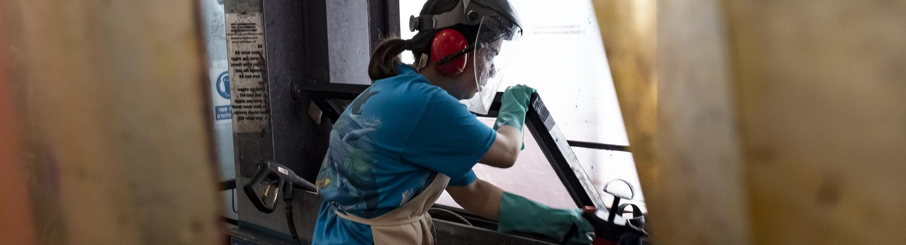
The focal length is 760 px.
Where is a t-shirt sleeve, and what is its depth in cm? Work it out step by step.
Location: (448, 137)
Opposite edges: (409, 135), (496, 138)
Size in the image = √((496 − 409)² + (138 − 135)²) = 87 px
Real size ≈ 18.0 cm
Distance = focal length × real size / size in the image = 760 × 18.0 / 87 = 157.2 cm
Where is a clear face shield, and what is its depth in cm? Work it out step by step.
Location: (492, 59)
Opposite edges: (477, 113), (504, 17)
Size in the image = √((504 − 477)² + (113 − 17)²) = 100 px
Real size ≈ 22.8 cm
Distance = focal length × real size / size in the image = 760 × 22.8 / 100 = 173.3 cm
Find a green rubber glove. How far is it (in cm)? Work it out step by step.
Location: (514, 108)
Opposite edges: (508, 125), (521, 85)
Size in the image = √((521 − 508)² + (125 − 85)²) = 42 px
Real size ≈ 9.6 cm
Distance = focal length × real size / size in the image = 760 × 9.6 / 42 = 173.7 cm
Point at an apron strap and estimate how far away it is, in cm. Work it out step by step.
Location: (406, 209)
Opposite edges: (337, 215), (446, 188)
Size in the image = √((446 − 337)² + (215 − 188)²) = 112 px
Real size ≈ 25.9 cm
Distance = focal length × real size / size in the image = 760 × 25.9 / 112 = 175.8 cm
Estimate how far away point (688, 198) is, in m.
0.782
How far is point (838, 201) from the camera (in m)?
0.728
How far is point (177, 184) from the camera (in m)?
0.941
